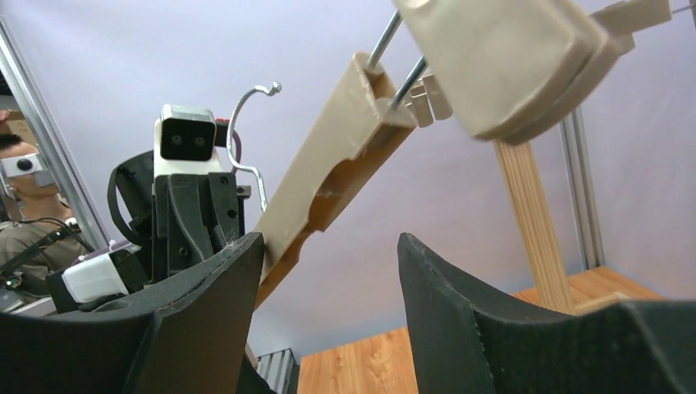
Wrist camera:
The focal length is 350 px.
farther from camera: the end clip at pixel (x=509, y=57) or the bar at pixel (x=328, y=190)?
Farther: the bar
how far between the bar at pixel (x=328, y=190) and the end clip at pixel (x=509, y=57)
~0.071m
How far into the scene is the surface at (x=177, y=190), counting from the camera?
The camera is 0.266m from the surface at (x=177, y=190).
Depth reading at the surface at (x=552, y=261)?
I'd estimate 0.556m.
How far away from the viewer does the surface at (x=570, y=301) sit?
0.575m or so.
Is the surface at (x=392, y=212) in excess of 2m from the lens?
Nope.
Is the surface at (x=393, y=171) farther from the camera than the surface at (x=377, y=152)?
Yep.
depth from camera for the surface at (x=208, y=306)
I'd say 0.090m.
